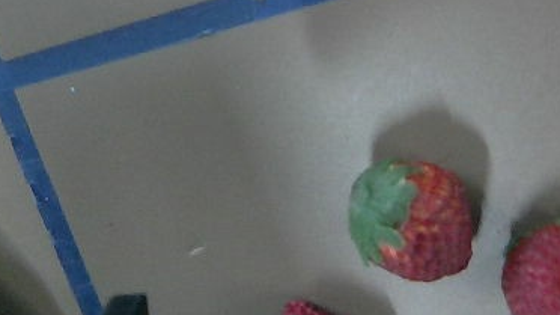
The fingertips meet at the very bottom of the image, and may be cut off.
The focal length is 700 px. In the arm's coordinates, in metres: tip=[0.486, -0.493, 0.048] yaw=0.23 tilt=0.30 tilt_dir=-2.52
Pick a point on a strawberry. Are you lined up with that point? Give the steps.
Strawberry: pixel (411, 225)
Going straight down, the gripper lands at: (378, 252)
Offset right in the picture ≈ 0.008 m
Offset up in the picture ≈ 0.009 m
Picture right, in the arm's axes = (cos(yaw), sin(yaw)) = (cos(0.23), sin(0.23)) = (0.974, 0.228)
Picture up, in the arm's axes = (-sin(yaw), cos(yaw)) = (-0.228, 0.974)
Move = offset right * picture right + offset up * picture up = 0.008 * (0.974, 0.228) + 0.009 * (-0.228, 0.974) = (0.006, 0.011) m
Target = tip + move = (0.486, -0.493) + (0.006, 0.011) = (0.492, -0.482) m
Distance to move = sqrt(0.006^2 + 0.011^2) = 0.013 m
Lined up (within 0.02 m)? 0.013 < 0.02, so yes
